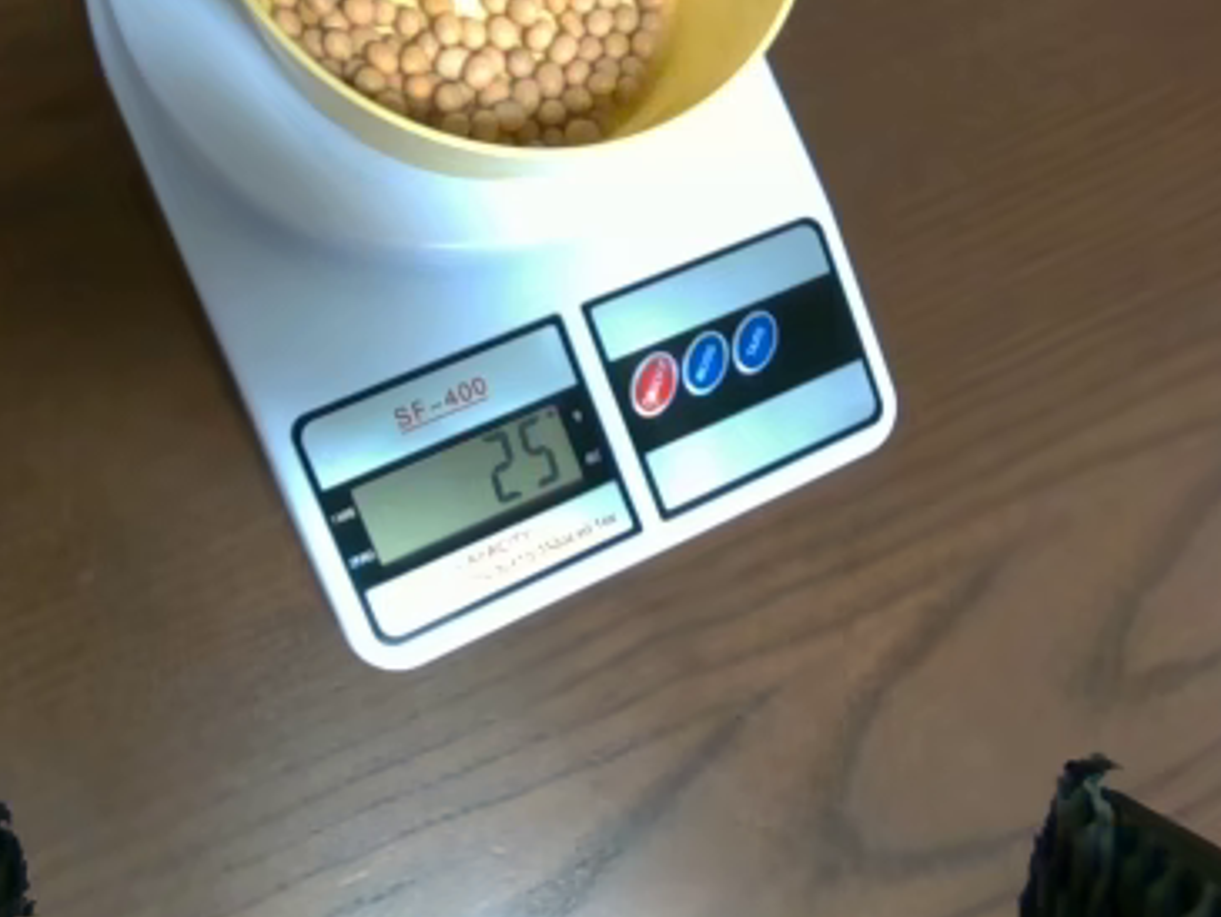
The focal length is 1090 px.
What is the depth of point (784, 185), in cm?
27.2
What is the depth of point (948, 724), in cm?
29.2
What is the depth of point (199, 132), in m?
0.23
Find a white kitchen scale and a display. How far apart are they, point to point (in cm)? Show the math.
White kitchen scale: at (556, 363), depth ≈ 25.5 cm
Display: at (449, 493), depth ≈ 24.8 cm
Difference in the image plane ≈ 3.9 cm
Depth difference = 25.5 - 24.8 = 0.7 cm
Total distance = √(difference in the image plane² + depth difference²) = √(3.9² + 0.7²) = 4.0 cm
